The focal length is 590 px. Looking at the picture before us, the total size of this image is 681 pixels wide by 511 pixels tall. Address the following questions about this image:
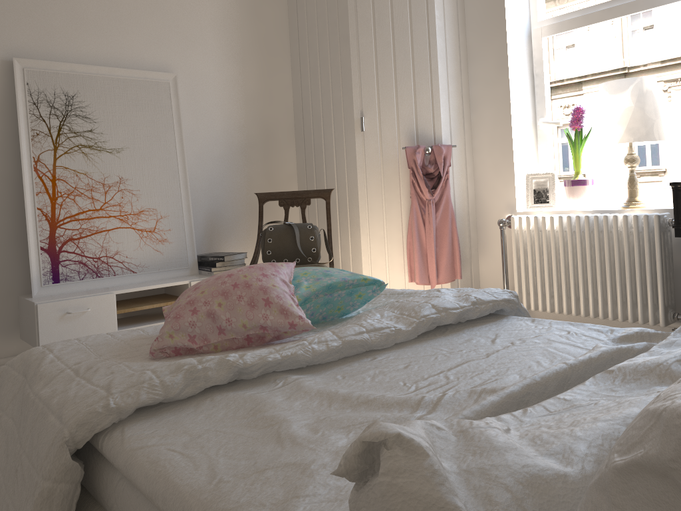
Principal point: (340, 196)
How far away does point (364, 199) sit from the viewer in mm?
3515

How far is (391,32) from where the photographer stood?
11.5 ft

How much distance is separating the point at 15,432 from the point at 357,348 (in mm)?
717

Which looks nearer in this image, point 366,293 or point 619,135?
point 366,293

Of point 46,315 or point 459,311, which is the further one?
point 46,315

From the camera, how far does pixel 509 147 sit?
3459mm

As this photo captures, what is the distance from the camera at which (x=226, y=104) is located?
12.0 ft

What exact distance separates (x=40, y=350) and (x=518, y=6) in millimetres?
3161

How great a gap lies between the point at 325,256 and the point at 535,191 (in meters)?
1.35

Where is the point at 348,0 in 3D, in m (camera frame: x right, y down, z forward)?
(0.05, -1.17, 3.52)

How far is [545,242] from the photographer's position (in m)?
3.13

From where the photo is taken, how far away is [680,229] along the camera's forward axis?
2451 millimetres

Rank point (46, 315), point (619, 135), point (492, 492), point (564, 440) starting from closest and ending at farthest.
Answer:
point (492, 492) < point (564, 440) < point (46, 315) < point (619, 135)

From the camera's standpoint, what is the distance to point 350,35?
3.52 metres

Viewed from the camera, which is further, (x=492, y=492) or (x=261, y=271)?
(x=261, y=271)

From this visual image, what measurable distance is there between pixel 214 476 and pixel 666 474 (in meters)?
0.61

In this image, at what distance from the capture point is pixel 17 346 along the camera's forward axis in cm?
286

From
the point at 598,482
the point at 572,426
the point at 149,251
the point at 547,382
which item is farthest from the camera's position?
the point at 149,251

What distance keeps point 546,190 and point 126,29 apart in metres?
2.54

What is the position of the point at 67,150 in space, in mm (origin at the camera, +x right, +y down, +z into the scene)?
(-1380, -234, 2967)

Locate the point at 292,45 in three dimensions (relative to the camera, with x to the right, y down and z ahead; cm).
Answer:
(-33, -102, 396)

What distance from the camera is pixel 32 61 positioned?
2.91 meters

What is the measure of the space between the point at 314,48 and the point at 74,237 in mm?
1846
